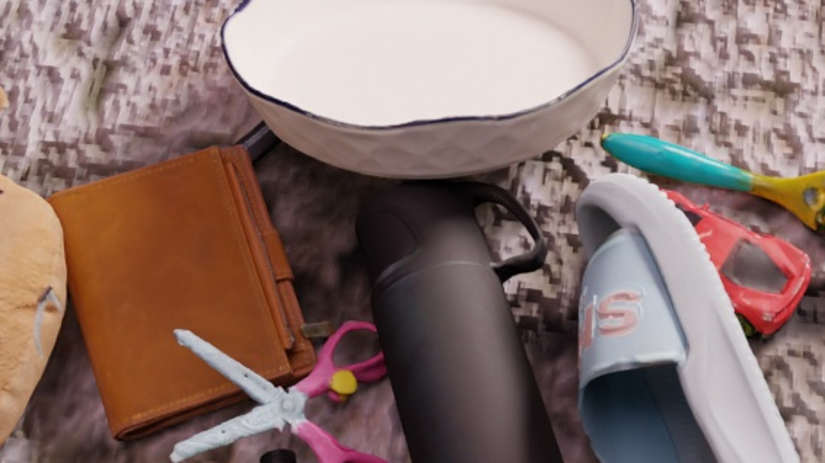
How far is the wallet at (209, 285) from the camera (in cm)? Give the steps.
Edge pixels: (145, 166), (218, 409)
Physical size ≈ 12.6 cm
Size in pixels = sqrt((218 - 145)^2 + (409 - 166)^2) = 254 px
Focal length ≈ 1340 px
Distance = focal length * physical size / size in pixels = 1340 * 12.6 / 254 = 66.5 cm
